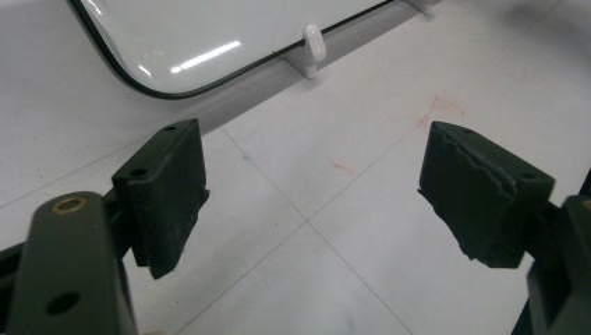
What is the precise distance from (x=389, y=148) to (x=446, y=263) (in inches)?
3.00

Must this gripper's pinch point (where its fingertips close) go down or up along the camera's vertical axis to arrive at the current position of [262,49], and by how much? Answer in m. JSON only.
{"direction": "up", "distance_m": 0.065}

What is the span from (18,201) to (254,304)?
0.118 m

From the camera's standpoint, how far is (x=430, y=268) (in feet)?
0.527

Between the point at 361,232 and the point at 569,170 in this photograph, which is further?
the point at 569,170

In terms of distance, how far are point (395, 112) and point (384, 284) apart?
0.122 m

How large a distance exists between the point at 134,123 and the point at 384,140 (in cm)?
15.4

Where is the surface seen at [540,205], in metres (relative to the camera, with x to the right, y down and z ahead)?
(0.060, 0.009, 0.074)

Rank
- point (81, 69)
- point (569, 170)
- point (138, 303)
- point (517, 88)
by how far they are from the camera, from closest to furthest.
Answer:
point (138, 303)
point (81, 69)
point (569, 170)
point (517, 88)

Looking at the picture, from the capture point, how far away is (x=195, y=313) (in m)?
0.129

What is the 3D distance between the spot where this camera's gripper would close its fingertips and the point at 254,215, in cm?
6.3

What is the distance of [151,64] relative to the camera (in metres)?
0.143

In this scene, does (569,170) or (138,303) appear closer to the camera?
(138,303)

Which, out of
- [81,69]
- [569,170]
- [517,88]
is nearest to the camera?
[81,69]

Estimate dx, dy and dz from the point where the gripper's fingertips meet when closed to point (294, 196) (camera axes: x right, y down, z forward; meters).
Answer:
(-0.005, 0.020, 0.060)

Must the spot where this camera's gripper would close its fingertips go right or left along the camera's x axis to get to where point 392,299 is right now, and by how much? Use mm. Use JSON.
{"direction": "right", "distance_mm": 43}

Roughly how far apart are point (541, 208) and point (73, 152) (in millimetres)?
195

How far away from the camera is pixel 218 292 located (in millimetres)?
135

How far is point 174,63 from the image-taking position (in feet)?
0.489

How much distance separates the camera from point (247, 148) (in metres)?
0.177

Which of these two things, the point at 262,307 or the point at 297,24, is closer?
the point at 262,307

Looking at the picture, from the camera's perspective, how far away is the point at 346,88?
22.1 centimetres

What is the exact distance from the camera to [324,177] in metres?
0.177

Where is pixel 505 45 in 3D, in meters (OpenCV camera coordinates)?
(0.212, -0.124, 0.303)

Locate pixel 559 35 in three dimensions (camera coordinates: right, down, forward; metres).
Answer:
(0.298, -0.149, 0.340)

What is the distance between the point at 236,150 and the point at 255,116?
0.029m

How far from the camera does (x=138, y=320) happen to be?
123 mm
